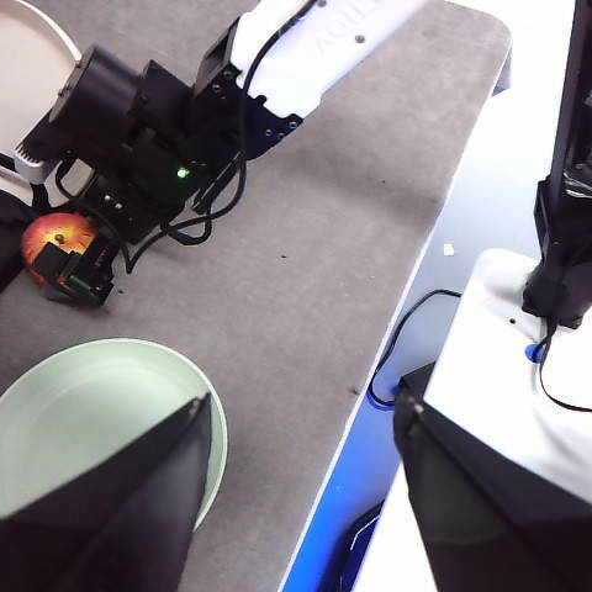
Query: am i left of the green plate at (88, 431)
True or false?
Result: False
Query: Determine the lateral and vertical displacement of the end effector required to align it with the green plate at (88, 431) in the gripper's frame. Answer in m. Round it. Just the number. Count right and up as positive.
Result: -0.19, -0.21
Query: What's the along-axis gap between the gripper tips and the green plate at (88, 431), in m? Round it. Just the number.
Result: 0.31
